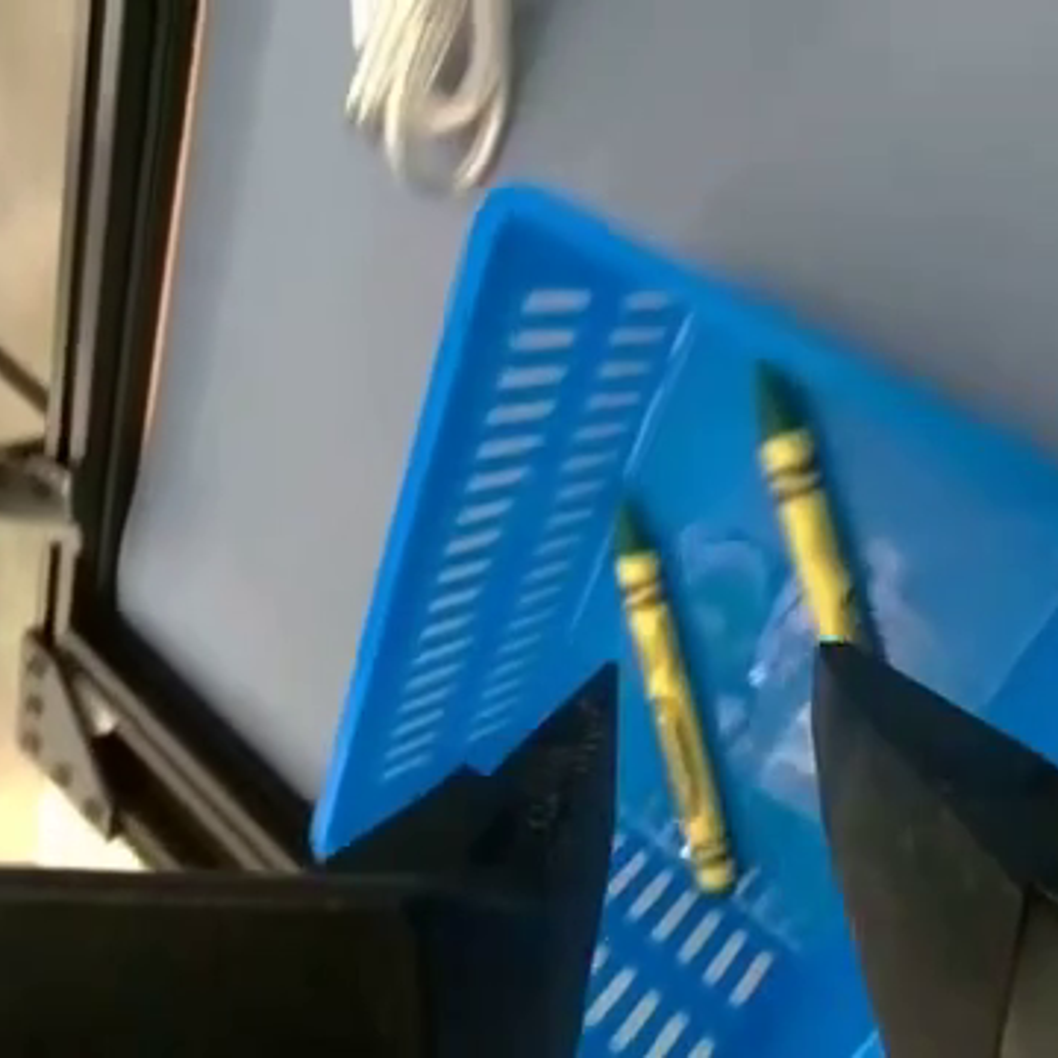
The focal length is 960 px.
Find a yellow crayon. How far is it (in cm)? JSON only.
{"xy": [639, 562], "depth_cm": 19.8}
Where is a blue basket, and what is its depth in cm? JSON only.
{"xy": [1056, 612], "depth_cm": 16.2}
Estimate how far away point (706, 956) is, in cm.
20.8
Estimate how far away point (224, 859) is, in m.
0.324
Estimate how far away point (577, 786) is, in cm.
7.3
